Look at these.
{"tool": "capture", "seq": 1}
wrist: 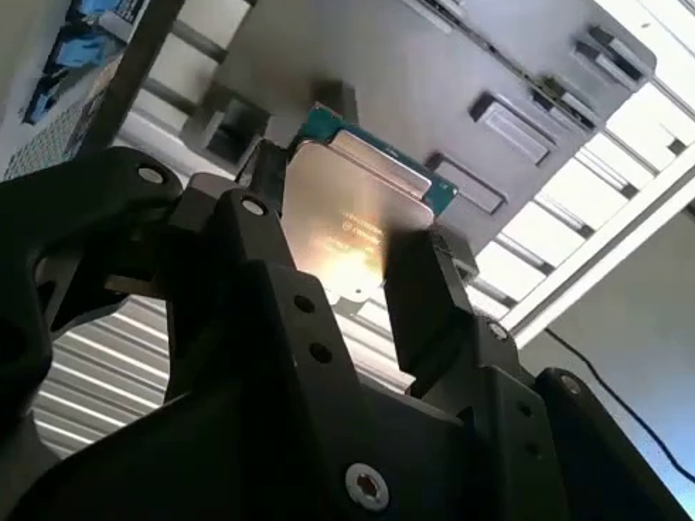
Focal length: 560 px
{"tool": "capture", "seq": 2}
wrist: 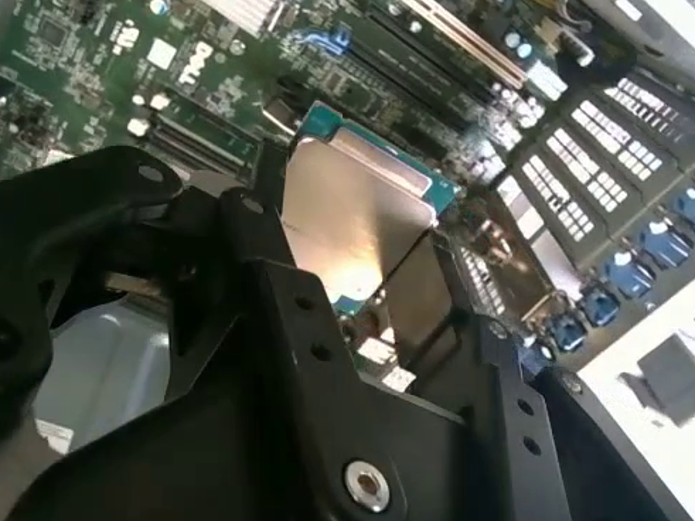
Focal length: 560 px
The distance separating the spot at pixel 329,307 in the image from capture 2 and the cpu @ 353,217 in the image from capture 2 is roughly 60 millimeters.
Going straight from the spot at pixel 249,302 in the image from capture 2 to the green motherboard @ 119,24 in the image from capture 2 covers 265 millimeters.
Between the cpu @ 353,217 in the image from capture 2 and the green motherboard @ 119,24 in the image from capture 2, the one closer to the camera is the cpu.
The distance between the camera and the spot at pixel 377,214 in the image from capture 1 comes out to 139 millimeters.
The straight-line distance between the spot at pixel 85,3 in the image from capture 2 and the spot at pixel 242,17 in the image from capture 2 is 83 millimeters.
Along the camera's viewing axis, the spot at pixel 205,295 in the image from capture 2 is 104 millimeters out.
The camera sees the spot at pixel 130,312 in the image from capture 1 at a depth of 433 millimeters.
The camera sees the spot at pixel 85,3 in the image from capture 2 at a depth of 283 millimeters.
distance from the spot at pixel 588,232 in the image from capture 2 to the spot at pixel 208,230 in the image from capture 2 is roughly 218 millimeters
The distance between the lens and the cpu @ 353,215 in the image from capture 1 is 141 millimeters.
